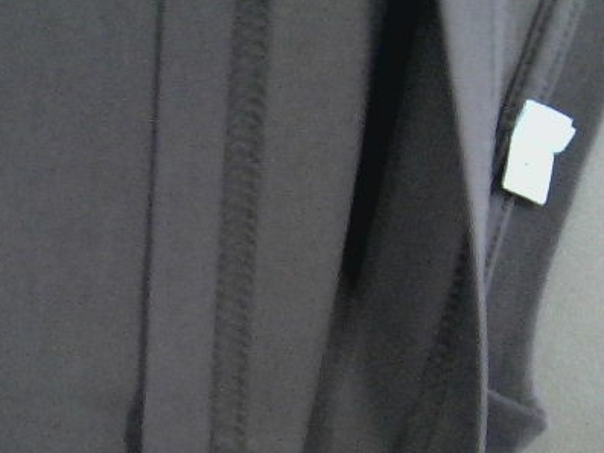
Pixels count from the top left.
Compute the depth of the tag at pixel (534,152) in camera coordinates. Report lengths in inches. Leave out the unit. 5.8
